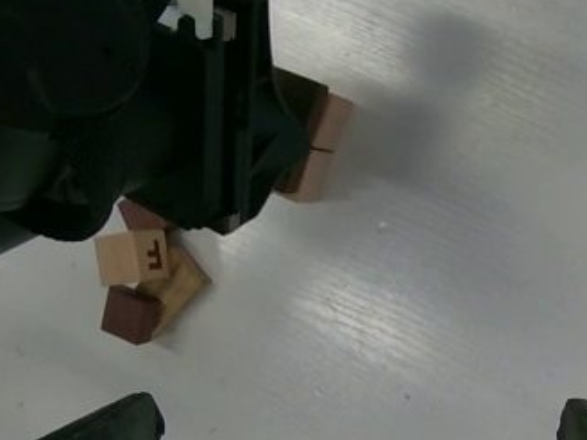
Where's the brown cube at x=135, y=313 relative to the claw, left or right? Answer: left
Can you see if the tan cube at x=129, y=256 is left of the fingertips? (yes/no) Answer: yes
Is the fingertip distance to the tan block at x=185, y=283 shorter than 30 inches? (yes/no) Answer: yes
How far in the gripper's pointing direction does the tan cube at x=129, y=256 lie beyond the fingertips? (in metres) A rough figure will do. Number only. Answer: 0.21
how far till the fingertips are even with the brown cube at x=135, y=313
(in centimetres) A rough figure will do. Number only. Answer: 20
